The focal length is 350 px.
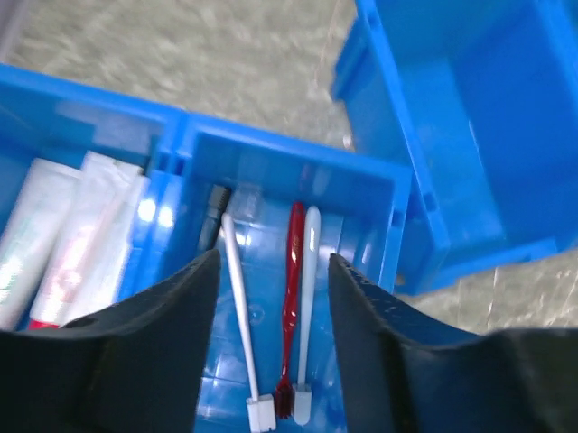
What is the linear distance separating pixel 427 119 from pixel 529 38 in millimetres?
104

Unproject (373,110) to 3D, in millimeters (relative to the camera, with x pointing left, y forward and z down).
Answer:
(-69, 286, -88)

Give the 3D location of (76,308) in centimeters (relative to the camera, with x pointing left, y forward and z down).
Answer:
(16.3, 27.1, 6.9)

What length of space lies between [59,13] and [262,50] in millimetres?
197

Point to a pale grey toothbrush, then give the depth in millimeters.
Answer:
[309,289], 311 millimeters

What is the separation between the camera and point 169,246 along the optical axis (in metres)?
0.212

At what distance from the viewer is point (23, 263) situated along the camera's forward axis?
0.891 feet

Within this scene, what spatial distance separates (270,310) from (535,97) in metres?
0.287

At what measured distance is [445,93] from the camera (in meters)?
0.369

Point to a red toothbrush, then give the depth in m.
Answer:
(291,289), 0.308 m

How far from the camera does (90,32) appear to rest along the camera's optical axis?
1.108 feet

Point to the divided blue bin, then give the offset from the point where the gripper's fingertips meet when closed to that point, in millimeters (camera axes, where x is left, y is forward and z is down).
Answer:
(298, 155), offset (-13, 76, -58)

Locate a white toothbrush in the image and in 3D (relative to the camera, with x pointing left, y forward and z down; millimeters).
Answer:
(237, 298), at (43, 299, 67)

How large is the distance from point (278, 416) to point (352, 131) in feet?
0.877

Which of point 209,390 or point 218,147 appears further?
point 209,390

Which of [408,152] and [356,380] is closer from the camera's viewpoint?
[356,380]

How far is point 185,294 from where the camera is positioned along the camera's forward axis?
0.099 m

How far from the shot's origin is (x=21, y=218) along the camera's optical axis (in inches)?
11.05

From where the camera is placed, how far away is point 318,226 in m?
0.320

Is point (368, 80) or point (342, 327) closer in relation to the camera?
point (342, 327)

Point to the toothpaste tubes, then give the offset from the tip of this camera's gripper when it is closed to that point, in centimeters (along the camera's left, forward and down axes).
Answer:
[81,244], offset (16.0, 13.3, 0.3)

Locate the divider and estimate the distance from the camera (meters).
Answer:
(172,153), 0.216 meters

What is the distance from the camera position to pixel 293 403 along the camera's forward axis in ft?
0.950
